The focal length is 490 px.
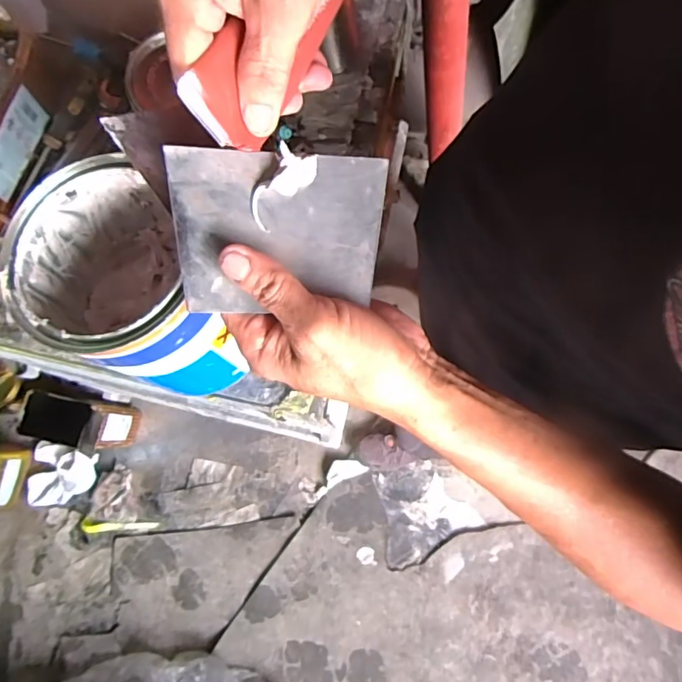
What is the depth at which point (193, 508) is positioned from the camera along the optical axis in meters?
1.278

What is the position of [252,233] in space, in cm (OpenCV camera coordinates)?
(-5.0, -6.1, 27.7)

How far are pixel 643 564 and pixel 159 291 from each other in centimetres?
47.0

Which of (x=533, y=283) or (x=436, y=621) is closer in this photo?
(x=533, y=283)

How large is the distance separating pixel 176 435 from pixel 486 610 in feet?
2.958

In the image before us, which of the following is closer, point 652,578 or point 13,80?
point 652,578

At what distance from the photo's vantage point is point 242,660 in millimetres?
1182

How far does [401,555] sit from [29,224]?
1123mm

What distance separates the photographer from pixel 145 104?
59.4 centimetres

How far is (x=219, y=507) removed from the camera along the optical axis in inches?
50.33

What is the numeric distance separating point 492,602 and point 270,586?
21.57 inches

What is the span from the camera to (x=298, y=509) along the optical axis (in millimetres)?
1266

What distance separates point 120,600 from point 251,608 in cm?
33.0

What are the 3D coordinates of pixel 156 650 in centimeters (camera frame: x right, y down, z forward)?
(-44.6, 75.0, 119.4)

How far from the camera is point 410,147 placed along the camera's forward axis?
137.8 cm

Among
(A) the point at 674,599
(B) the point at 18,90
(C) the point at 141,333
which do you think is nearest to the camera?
(A) the point at 674,599

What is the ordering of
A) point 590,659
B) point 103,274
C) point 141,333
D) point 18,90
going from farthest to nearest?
point 590,659 → point 18,90 → point 103,274 → point 141,333

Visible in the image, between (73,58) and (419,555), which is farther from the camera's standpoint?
(419,555)

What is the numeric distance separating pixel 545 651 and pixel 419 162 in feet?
4.275

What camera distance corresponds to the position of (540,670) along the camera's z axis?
1182 millimetres

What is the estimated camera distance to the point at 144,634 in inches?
48.19

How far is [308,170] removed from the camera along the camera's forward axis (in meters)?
0.276

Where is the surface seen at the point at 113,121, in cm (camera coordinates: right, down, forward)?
(-13.7, -13.2, 29.8)
